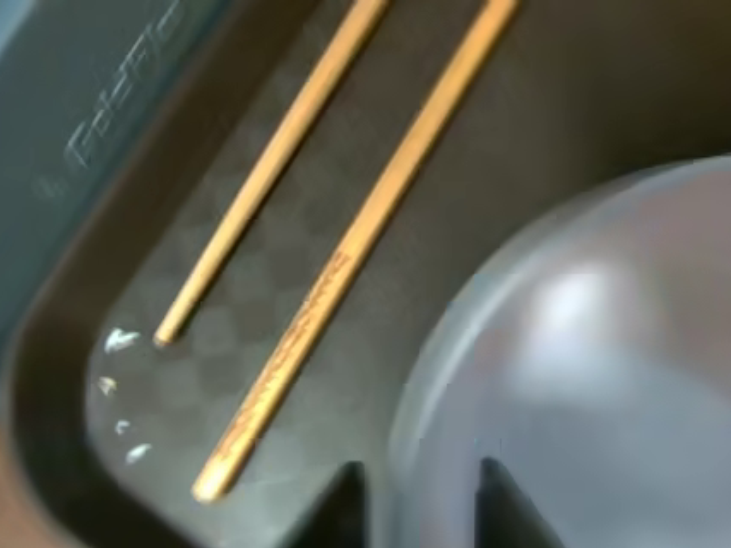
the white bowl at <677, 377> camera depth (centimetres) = 11.6
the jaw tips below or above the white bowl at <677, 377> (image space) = below
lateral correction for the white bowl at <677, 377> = right
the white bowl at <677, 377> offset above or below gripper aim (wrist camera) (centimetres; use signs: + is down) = -0.9
